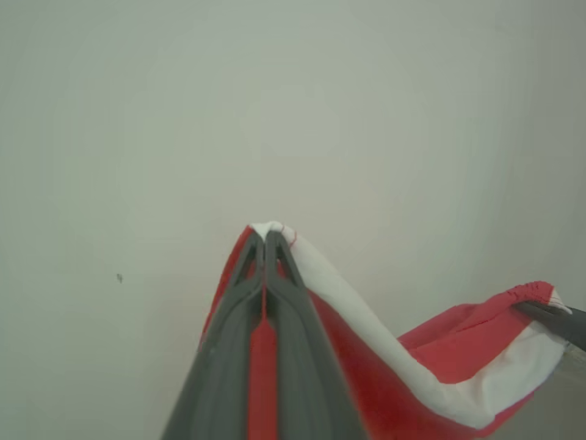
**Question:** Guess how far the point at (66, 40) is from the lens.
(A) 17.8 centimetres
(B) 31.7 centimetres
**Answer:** A

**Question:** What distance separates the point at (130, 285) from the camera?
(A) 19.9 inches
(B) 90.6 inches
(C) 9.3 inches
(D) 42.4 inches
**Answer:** C

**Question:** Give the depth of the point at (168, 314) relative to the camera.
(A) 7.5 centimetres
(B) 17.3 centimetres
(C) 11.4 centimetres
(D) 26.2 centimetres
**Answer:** D

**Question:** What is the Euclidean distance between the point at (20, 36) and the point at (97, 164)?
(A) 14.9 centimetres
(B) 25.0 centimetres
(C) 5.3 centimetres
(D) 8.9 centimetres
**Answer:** D

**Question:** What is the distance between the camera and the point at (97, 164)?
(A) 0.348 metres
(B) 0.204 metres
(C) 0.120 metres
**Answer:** B

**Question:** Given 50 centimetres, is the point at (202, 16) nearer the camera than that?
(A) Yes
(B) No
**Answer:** A

